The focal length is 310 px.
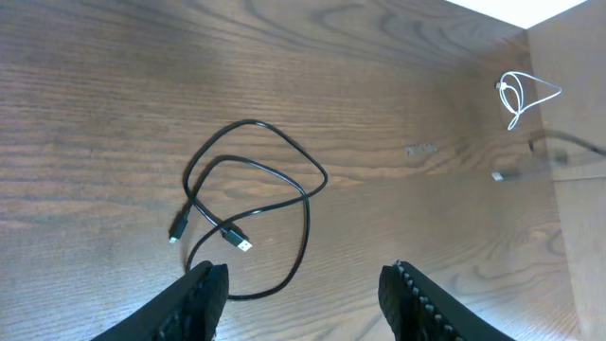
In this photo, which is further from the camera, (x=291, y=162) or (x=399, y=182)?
(x=399, y=182)

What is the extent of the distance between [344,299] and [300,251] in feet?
0.315

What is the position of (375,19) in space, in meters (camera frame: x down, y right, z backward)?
(-0.253, 0.117, -0.512)

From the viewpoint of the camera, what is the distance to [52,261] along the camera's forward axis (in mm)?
262

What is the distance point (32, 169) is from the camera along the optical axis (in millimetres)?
262

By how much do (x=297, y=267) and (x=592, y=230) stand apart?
785 millimetres

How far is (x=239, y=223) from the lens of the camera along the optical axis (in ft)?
1.149

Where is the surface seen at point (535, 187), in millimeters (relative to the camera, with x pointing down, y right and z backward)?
(39, 554, -733)

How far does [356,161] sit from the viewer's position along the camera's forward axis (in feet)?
1.482

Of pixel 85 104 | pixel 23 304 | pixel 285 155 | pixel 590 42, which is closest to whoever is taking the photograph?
pixel 23 304

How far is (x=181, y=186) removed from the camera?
12.71 inches

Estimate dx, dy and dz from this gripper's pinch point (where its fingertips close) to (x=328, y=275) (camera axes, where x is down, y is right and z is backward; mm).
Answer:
(103, 31, -308)

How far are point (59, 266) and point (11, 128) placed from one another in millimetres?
124

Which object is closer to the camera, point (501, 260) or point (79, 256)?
point (79, 256)

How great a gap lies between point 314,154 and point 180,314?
1.174 ft

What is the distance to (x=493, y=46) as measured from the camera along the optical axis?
2.340ft

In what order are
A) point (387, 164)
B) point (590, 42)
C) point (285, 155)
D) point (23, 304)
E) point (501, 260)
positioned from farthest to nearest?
point (590, 42)
point (501, 260)
point (387, 164)
point (285, 155)
point (23, 304)

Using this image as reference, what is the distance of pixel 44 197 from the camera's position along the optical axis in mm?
264

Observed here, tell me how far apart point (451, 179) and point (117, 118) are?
529 mm

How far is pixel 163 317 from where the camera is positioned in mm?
62

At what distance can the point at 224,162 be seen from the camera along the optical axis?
1.148 ft

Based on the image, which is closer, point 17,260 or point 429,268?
point 17,260

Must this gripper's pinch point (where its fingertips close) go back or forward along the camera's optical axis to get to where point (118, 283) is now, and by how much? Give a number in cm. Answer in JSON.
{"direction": "forward", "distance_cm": 18.9}

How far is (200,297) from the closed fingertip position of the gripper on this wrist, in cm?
3.5

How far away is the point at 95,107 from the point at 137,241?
134mm

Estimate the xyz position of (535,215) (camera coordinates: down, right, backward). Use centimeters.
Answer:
(10.5, 54.1, -71.6)

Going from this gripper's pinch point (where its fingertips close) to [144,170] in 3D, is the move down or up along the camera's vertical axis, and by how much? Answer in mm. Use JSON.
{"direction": "up", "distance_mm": 35}
